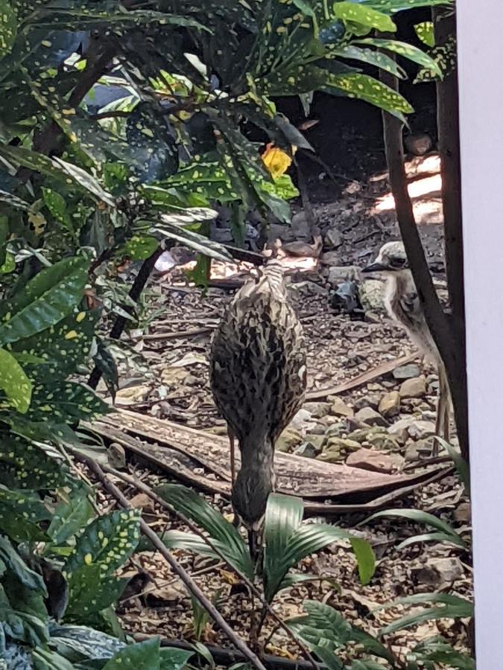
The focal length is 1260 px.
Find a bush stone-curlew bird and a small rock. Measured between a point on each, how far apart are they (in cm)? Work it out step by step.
Bush stone-curlew bird: pixel (257, 384), depth: about 188.0 cm
Small rock: pixel (375, 460), depth: about 185.6 cm
Offset in the image plane: about 20.6 cm
Depth offset = 188.0 - 185.6 = 2.4 cm
Distance = sqrt(offset in the image plane^2 + depth offset^2) = sqrt(20.6^2 + 2.4^2) = 20.7 cm
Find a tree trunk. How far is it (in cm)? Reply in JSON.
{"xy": [451, 219], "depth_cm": 174.1}
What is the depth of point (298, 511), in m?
1.863
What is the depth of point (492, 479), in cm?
164.6
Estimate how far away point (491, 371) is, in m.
1.604
